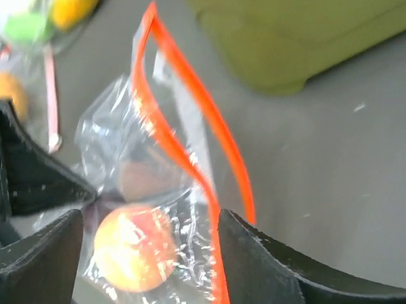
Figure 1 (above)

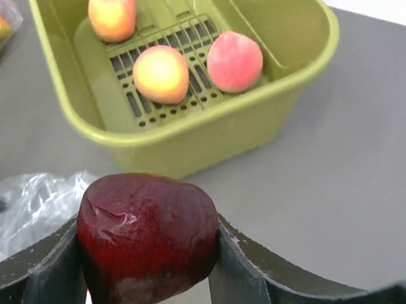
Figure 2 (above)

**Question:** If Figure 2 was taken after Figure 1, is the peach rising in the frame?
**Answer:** yes

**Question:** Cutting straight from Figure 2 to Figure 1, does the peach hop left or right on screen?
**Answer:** left

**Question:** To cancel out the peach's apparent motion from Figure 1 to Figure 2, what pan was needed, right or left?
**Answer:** right

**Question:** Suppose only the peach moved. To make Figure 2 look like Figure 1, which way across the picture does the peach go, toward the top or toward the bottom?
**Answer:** toward the bottom

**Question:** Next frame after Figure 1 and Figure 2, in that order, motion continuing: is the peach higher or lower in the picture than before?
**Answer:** higher

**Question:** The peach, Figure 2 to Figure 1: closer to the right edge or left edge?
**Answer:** left edge

